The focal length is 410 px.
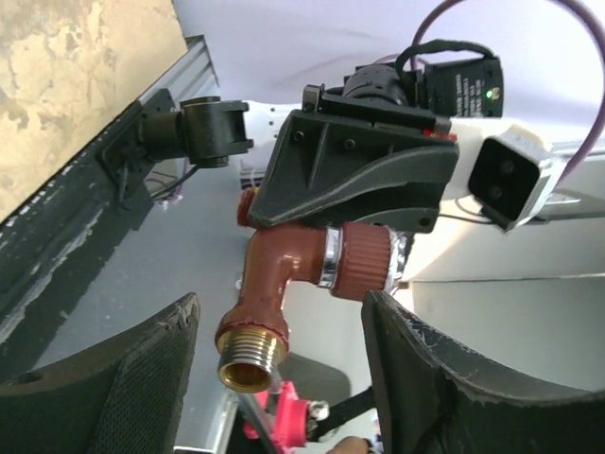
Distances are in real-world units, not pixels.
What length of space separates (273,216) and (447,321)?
3.240 meters

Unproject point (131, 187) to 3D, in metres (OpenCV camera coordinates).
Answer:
(-0.219, -0.050, 0.526)

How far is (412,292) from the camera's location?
3338mm

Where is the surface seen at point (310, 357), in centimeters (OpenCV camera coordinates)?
(5.8, 92.8, 287.0)

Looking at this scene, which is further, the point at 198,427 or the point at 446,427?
the point at 198,427

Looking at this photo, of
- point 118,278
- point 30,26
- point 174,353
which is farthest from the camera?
point 118,278

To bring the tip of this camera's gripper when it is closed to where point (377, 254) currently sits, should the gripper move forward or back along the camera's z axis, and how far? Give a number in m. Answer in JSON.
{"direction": "forward", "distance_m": 0.028}

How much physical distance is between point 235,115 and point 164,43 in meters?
0.236

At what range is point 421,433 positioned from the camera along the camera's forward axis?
88mm

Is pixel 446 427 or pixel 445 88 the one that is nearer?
pixel 446 427

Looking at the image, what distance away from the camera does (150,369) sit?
9.7cm

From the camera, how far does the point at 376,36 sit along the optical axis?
0.710 metres

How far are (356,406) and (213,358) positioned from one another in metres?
0.464

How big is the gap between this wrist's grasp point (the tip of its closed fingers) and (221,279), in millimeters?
663

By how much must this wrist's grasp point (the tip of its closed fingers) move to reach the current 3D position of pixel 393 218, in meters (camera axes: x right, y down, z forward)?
(0.060, -0.031, 0.095)

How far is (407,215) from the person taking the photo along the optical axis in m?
0.244

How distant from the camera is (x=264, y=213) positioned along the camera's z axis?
18.9 cm

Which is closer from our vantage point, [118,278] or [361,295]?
[361,295]

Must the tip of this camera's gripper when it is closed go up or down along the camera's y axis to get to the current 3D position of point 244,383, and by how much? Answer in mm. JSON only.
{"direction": "down", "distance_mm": 27}

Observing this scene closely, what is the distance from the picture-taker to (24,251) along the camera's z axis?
1.244 feet

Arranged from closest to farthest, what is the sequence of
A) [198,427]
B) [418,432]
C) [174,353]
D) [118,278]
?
[418,432], [174,353], [118,278], [198,427]

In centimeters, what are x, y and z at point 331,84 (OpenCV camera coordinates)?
(5.5, -27.2, 77.8)

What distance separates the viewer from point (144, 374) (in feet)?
0.303

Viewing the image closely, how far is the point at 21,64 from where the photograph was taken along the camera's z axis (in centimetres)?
39.0

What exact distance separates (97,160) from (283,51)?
420mm

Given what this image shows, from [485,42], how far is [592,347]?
297.0 centimetres

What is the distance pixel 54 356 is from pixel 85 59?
0.329m
